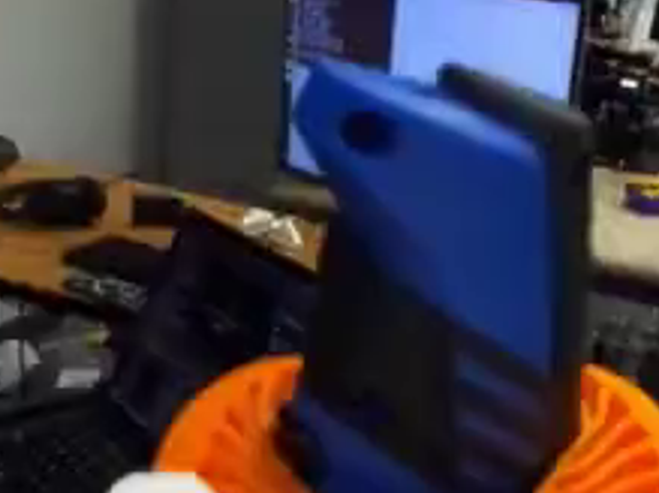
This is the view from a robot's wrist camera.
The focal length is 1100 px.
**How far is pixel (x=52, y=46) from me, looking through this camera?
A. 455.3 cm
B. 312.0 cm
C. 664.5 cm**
B. 312.0 cm

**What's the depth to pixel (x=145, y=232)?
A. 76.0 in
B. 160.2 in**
A. 76.0 in

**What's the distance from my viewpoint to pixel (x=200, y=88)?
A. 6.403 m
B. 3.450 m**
B. 3.450 m

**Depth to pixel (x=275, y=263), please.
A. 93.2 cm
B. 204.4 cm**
A. 93.2 cm

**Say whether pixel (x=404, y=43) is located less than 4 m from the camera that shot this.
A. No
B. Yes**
B. Yes

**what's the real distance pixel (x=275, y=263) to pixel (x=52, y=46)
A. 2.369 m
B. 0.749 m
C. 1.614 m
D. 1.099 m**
A. 2.369 m

